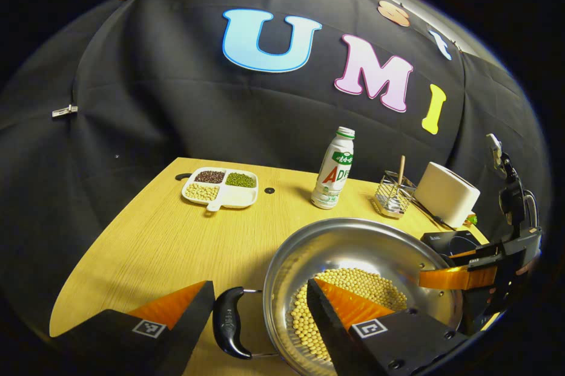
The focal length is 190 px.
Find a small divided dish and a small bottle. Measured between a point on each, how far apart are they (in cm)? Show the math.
Small divided dish: at (238, 196), depth ≈ 39.4 cm
Small bottle: at (337, 160), depth ≈ 37.0 cm
Gap in the image plane ≈ 22.1 cm
Depth gap = 39.4 − 37.0 = 2.4 cm
Total distance = √(gap in the image plane² + depth gap²) = √(22.1² + 2.4²) = 22.2 cm
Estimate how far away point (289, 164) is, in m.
0.694
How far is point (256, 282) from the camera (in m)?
0.236
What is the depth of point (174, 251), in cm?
25.5
